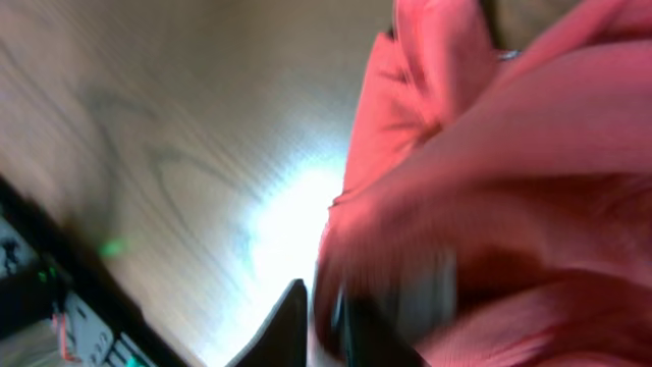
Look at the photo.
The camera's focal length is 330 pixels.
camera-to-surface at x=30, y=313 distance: 0.325 m
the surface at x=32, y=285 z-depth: 0.337 m
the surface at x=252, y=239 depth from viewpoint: 0.279 m
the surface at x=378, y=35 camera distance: 0.214 m
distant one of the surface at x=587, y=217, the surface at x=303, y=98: the surface at x=303, y=98
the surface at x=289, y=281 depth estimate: 0.274 m
